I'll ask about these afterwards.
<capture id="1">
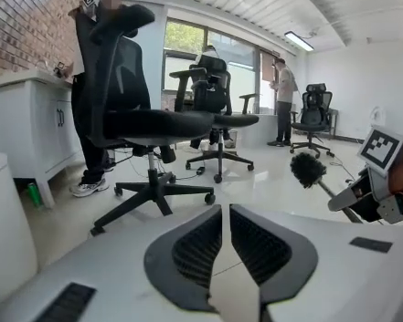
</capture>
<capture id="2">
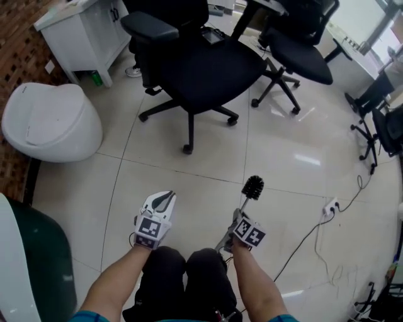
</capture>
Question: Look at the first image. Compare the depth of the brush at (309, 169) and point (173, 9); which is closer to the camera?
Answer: Comparing how far the brush at (309, 169) and point (173, 9) are from the camera, the nearer is the brush at (309, 169).

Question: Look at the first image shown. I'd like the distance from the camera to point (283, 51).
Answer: Relative to the camera, point (283, 51) sits at a depth of 2.93m.

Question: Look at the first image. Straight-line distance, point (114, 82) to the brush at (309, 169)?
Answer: Point (114, 82) and the brush at (309, 169) are 0.90m apart.

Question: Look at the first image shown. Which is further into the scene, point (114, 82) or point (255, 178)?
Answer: Comparing point (255, 178) and point (114, 82), the more distant object is point (255, 178).

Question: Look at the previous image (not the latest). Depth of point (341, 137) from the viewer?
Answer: The camera is separated from point (341, 137) by 2.62m.

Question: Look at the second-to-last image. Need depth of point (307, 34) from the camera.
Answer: Point (307, 34) appears at a camera distance of 2.00m.

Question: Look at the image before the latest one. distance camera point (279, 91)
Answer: The camera is separated from point (279, 91) by 1.99m.

